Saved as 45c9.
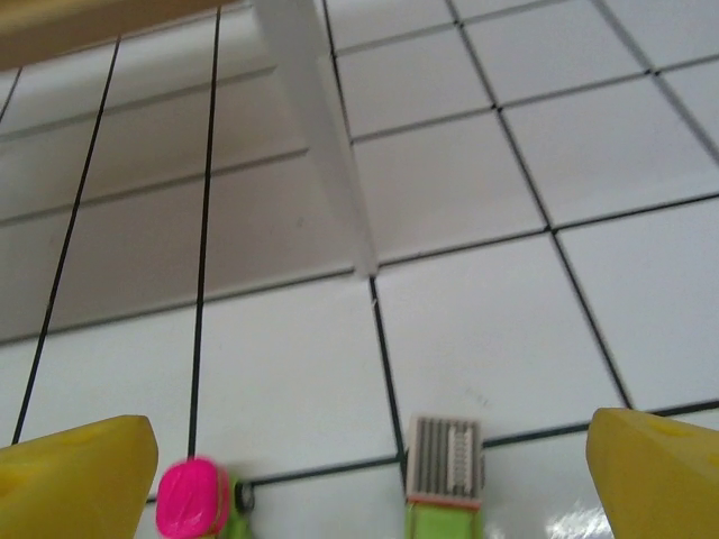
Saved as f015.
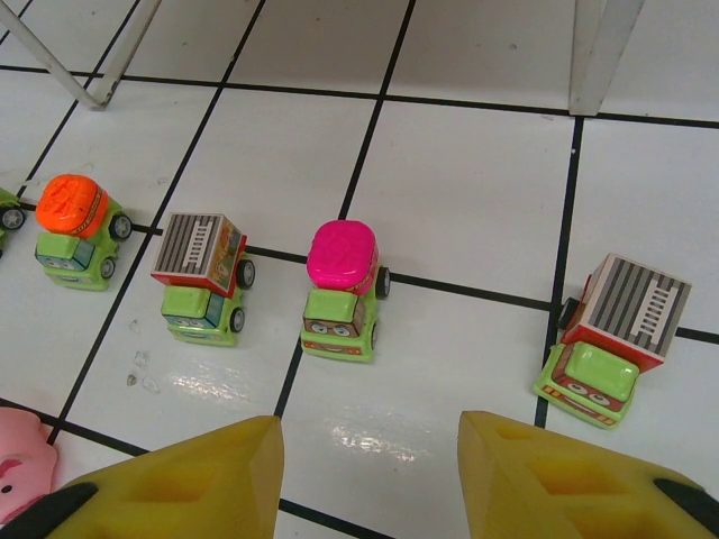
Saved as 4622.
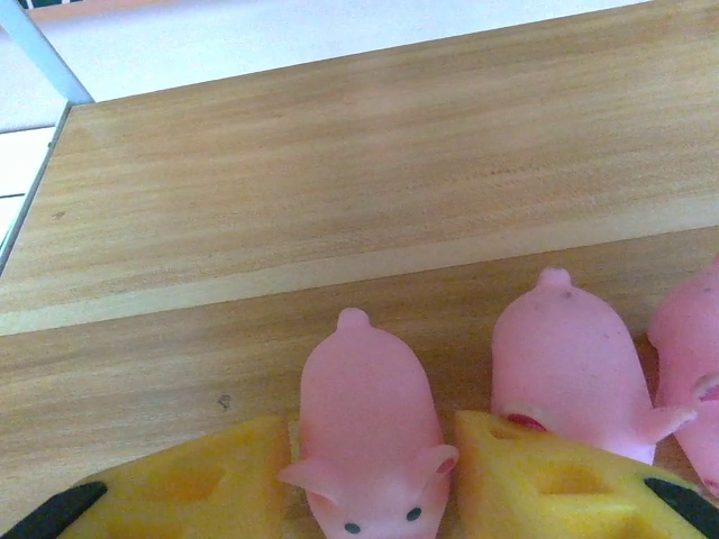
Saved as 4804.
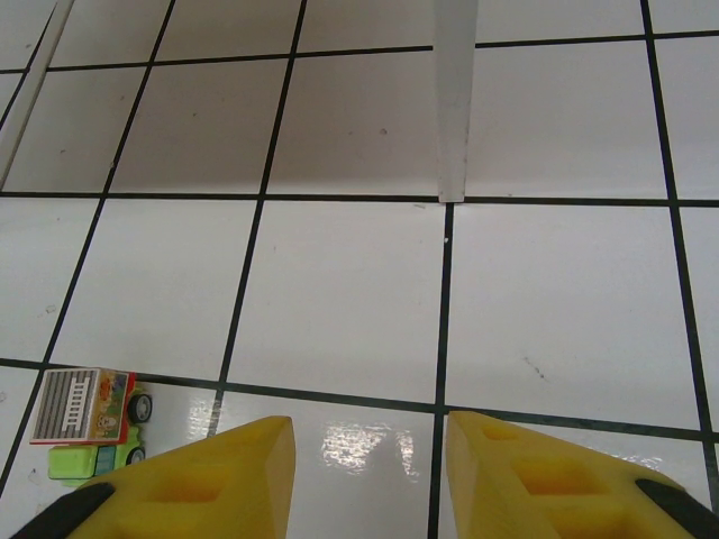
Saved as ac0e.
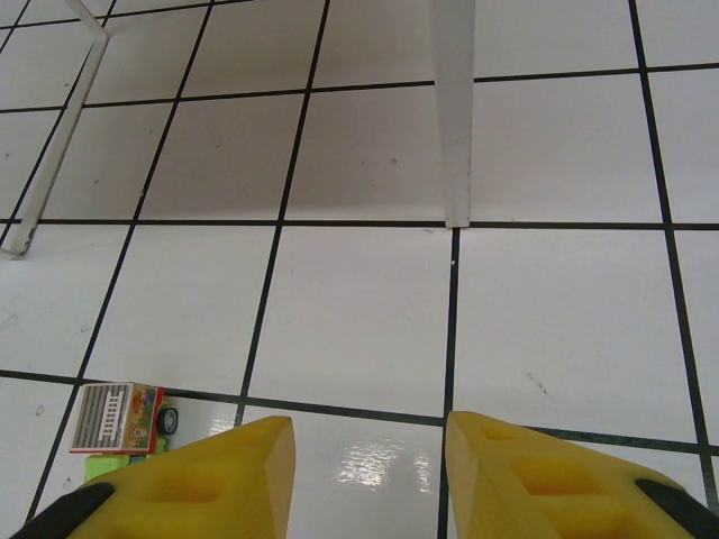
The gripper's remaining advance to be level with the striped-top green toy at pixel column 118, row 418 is 2.9 in.
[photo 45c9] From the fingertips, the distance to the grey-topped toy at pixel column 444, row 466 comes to 3.0 in.
